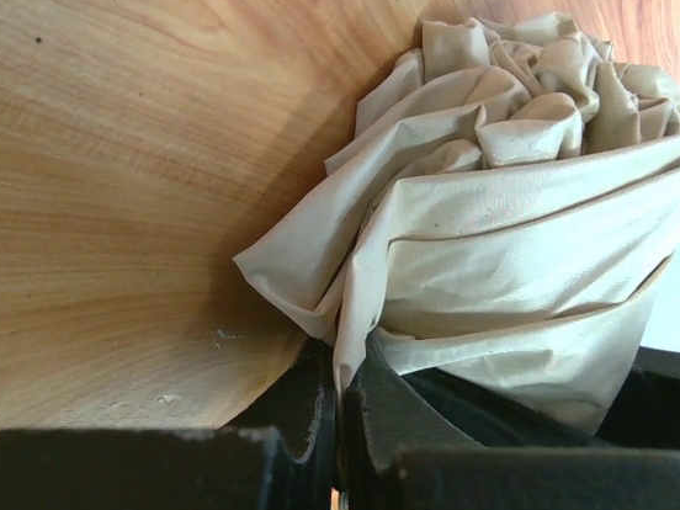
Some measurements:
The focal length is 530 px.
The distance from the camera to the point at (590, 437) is 13.5 cm.
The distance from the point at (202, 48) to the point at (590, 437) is 12.8 cm.
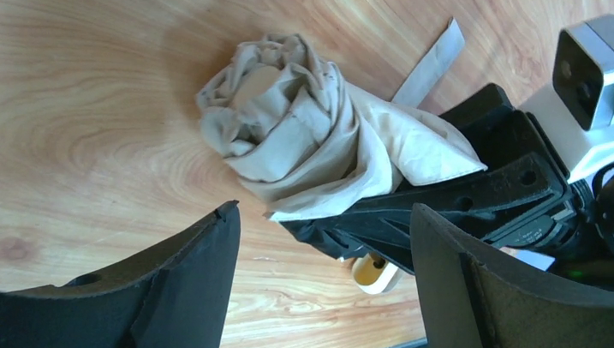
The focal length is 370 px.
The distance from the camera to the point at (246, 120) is 15.1 cm.
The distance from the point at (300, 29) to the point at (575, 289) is 16.7 cm.
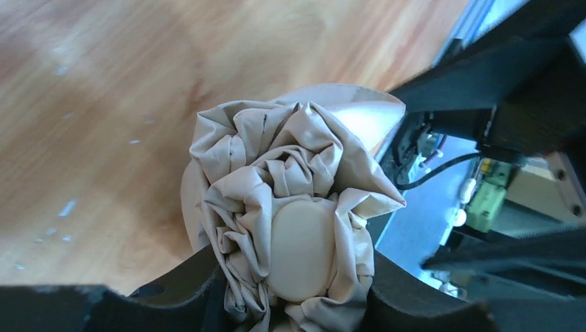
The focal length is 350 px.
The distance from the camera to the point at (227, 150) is 10.5 cm.
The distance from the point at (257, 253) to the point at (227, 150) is 3.3 cm.
